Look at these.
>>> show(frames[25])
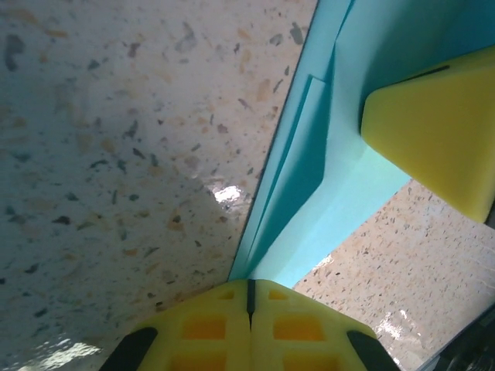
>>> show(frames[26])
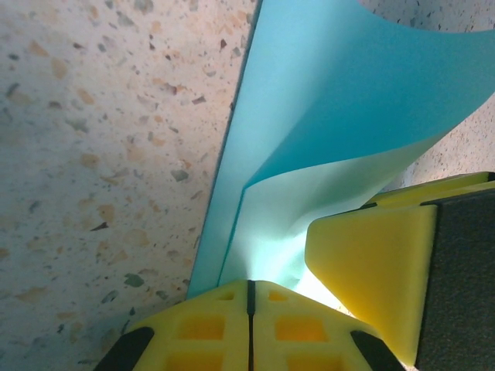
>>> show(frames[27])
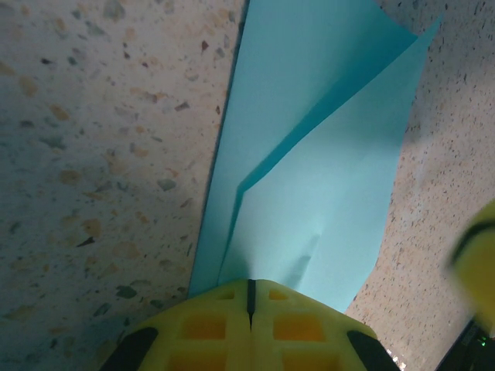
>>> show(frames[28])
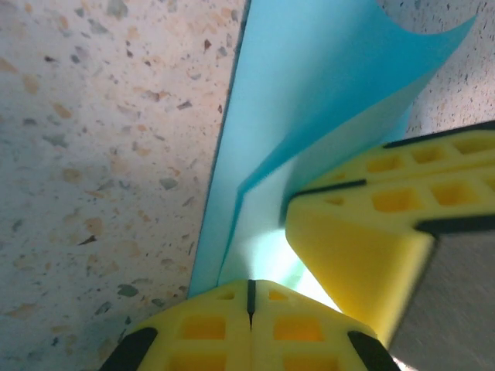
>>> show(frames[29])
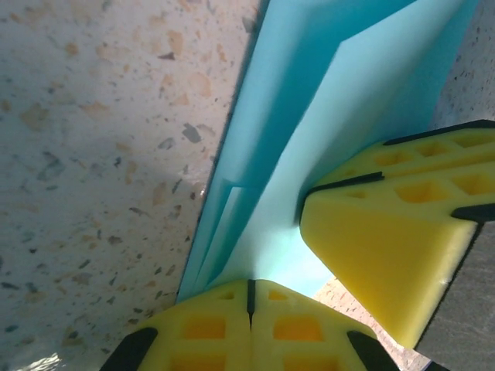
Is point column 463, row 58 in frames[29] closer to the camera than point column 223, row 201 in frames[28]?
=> nope
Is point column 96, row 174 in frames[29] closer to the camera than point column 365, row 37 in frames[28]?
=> yep
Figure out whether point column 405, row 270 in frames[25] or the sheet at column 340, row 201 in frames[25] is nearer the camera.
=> the sheet at column 340, row 201 in frames[25]
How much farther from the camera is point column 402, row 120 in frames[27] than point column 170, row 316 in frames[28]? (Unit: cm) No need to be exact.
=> 6 centimeters
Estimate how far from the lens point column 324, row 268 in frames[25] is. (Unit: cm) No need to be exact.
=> 12 centimeters
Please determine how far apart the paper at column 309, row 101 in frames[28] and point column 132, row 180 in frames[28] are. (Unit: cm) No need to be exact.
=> 6 centimeters
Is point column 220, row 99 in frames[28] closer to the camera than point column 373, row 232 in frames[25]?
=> yep
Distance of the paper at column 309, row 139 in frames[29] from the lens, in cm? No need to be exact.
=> 8 centimeters
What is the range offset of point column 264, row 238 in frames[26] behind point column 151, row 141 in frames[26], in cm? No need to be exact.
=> 3 centimeters
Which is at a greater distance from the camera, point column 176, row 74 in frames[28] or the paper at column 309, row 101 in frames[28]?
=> the paper at column 309, row 101 in frames[28]
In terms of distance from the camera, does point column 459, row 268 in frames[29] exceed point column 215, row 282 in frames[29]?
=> nope
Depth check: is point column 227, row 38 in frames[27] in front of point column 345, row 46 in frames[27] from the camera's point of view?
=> yep
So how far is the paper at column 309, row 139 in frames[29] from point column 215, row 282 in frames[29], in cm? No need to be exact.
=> 5 centimeters
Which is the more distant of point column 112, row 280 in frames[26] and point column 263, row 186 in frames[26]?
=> point column 263, row 186 in frames[26]
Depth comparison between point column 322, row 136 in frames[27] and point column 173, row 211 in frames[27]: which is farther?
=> point column 322, row 136 in frames[27]
